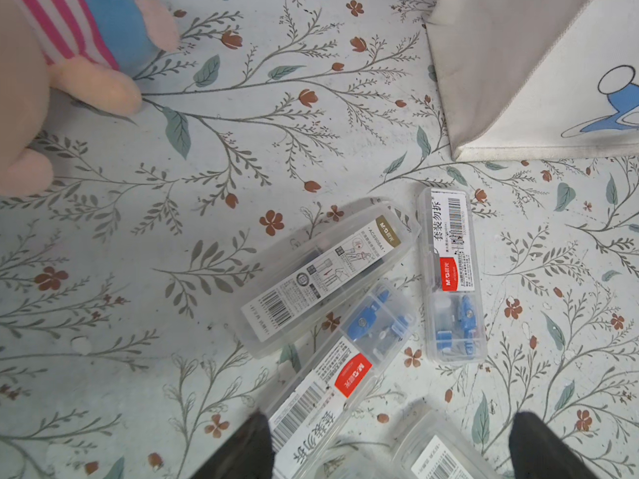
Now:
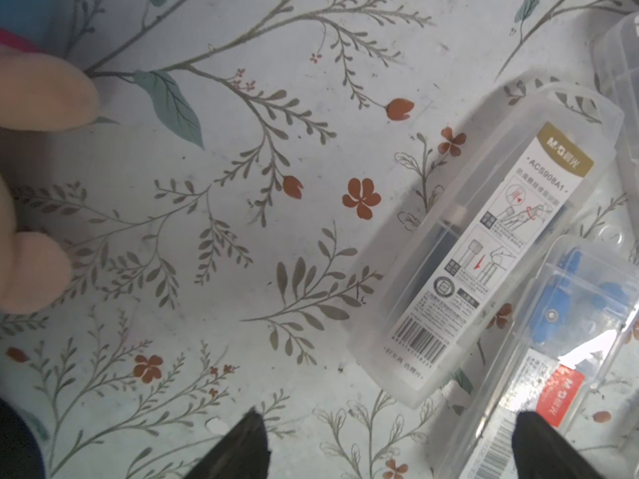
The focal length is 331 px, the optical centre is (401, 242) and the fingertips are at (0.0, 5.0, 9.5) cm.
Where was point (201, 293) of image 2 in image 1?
[131, 240]
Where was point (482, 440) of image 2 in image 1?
[294, 393]
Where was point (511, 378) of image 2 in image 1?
[327, 353]
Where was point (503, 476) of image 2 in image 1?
[300, 428]
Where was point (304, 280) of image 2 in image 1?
[212, 257]
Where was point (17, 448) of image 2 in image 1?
out of view
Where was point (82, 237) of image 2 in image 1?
[62, 174]
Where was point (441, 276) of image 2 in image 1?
[303, 272]
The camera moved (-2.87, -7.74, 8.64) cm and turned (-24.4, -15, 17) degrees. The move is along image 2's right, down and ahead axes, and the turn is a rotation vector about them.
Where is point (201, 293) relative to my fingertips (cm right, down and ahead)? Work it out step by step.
Same point in image 1: (131, 240)
Lens distortion: small
Without the rotation = (131, 240) rotated by (24.4, 15, -17) degrees = (234, 165)
Disparity in y = 165 - 293 = -128 px
Pixels from centre = 165 - 242 = -77 px
Depth = (focal length × move down - pixels from centre × move ahead) / disparity = (331 × (-7.74) - (-77) × 8.64) / (-128) = (-2561.94 - (-665.28)) / (-128) = -1896.66 / (-128) = 14.8 cm
Right of the camera ≈ -8.9 cm
Down from the camera ≈ 2.1 cm
From the fingertips = (right, down, depth) - fingertips = (-8.9, 2.1, 14.8) - (0.0, 5.0, 9.5) = (-8.9, -2.9, 5.3) cm
Between the fingers? no
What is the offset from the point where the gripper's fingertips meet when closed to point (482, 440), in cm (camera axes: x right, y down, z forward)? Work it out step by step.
Same point in image 1: (294, 393)
Lens distortion: small
Without the rotation = (294, 393) rotated by (24.4, 15, -17) degrees = (413, 251)
Disparity in y = 251 - 440 = -189 px
Pixels from centre = 251 - 242 = 9 px
Depth = (focal length × move down - pixels from centre × move ahead) / disparity = (331 × (-7.74) - 9 × 8.64) / (-189) = (-2561.94 - 77.76) / (-189) = -2639.7 / (-189) = 14.0 cm
Right of the camera ≈ 3.5 cm
Down from the camera ≈ 7.9 cm
From the fingertips = (right, down, depth) - fingertips = (3.5, 7.9, 14.0) - (0.0, 5.0, 9.5) = (3.5, 2.9, 4.5) cm
Between the fingers? no
